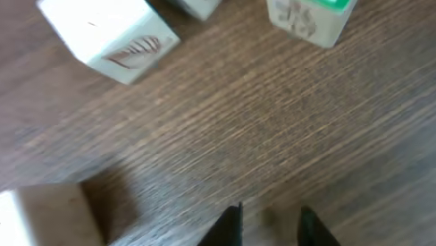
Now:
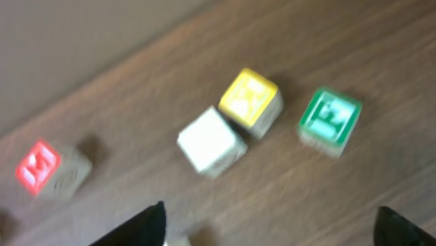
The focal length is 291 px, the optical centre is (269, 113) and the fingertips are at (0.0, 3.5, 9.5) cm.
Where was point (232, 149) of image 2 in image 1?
[149, 26]
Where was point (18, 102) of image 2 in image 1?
out of view
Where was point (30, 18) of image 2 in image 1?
out of view
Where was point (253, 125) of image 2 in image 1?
out of view
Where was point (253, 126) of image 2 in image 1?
out of view
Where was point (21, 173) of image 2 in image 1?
out of view
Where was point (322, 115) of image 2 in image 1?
out of view
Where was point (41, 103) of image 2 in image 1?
out of view
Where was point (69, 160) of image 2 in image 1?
out of view
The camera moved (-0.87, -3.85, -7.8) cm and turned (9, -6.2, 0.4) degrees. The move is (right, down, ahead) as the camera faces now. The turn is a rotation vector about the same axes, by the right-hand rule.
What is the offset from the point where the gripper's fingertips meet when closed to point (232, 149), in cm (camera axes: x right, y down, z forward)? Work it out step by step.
Same point in image 1: (149, 26)
Lens distortion: small
Corrected for the turn = (149, 26) rotated by (-9, 6.2, -0.4) degrees = (187, 77)
Parallax in y = 77 - 149 = -72 px
Pixels from centre = 77 - 113 = -36 px
Depth = (focal length * move down - pixels from centre * move ahead) / parallax = (291 * (-3.85) - (-36) * (-7.8)) / (-72) = (-1120.35 - 280.8) / (-72) = -1401.15 / (-72) = 19.5 cm
Right of the camera = (x - centre x) * depth / focal length = (232 - 269) * 19.5 / 291 = -2.5 cm
Down from the camera = (y - centre y) * depth / focal length = (149 - 113) * 19.5 / 291 = 2.4 cm
Offset = (right, down, depth) - fingertips = (-2.5, 2.4, 19.5) - (0.0, 3.5, 9.5) = (-2.5, -1.1, 10.0) cm
Between the fingers? no
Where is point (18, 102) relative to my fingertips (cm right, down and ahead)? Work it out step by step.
Same point in image 1: out of view, so can't triangulate
Estimated depth: about 24.6 cm
Right of the camera: about -21.6 cm
Down from the camera: about -1.0 cm
Offset = (right, down, depth) - fingertips = (-21.6, -1.0, 24.6) - (0.0, 3.5, 9.5) = (-21.6, -4.5, 15.1) cm
Between the fingers? no
